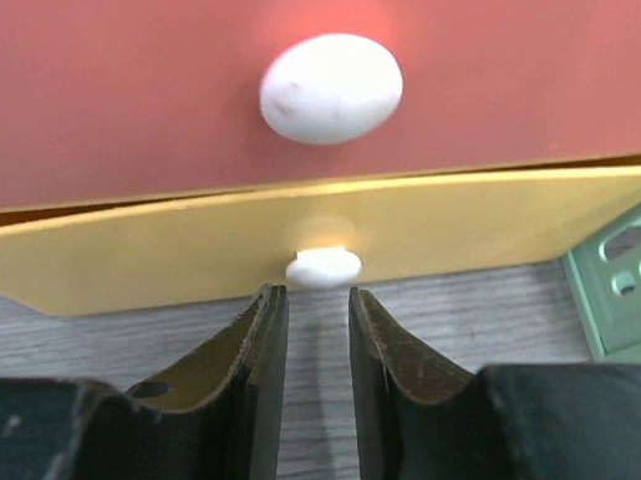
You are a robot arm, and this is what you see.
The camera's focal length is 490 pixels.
Farther one, pixel 433,310 or pixel 142,200?
Pixel 433,310.
Depth estimate for pixel 227,210, please. Report lengths in cm.
10.6 cm.
need distance pixel 142,200 to pixel 433,310
Report lengths in cm.
11.4 cm.
Which is farther away in this picture, pixel 290,408 or pixel 42,102?
Pixel 290,408.
Estimate the distance from the camera to pixel 583,168. Report lengths in cm.
11.4 cm.
what depth is pixel 289,450 at
Report lengths in cm.
15.8 cm.
